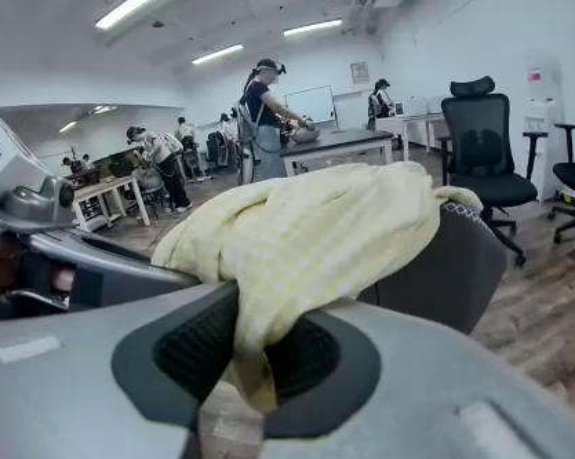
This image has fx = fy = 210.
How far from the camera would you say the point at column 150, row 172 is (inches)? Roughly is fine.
~101in

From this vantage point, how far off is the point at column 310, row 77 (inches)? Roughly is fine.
~165in

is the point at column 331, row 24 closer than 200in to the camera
yes

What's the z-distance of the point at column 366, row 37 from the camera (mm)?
~3667mm

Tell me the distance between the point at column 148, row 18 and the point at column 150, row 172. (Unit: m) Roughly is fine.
~2.65m

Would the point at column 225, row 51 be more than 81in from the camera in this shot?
yes

